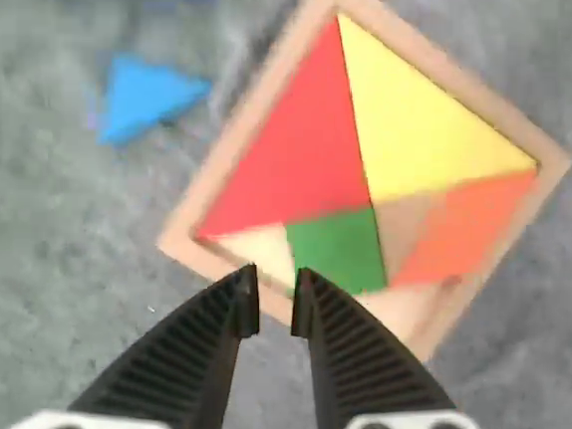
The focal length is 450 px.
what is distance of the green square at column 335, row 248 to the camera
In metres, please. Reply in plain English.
The green square at column 335, row 248 sits 0.177 metres from the camera.
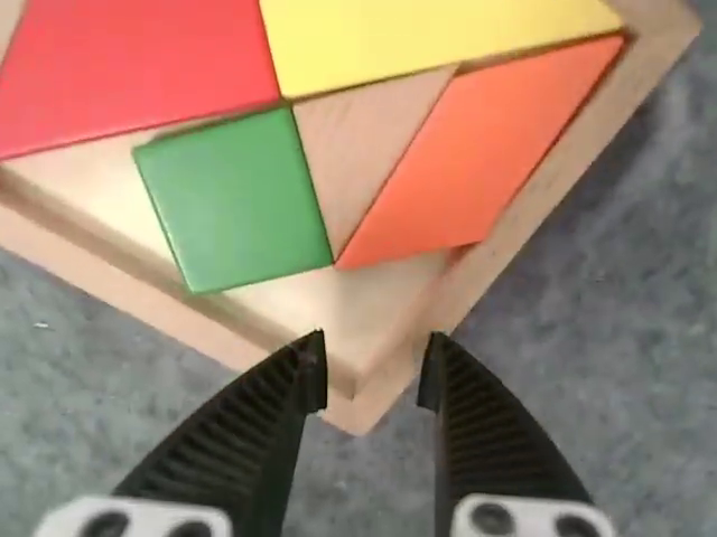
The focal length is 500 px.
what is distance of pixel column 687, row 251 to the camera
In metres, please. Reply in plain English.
Pixel column 687, row 251 sits 0.123 metres from the camera.
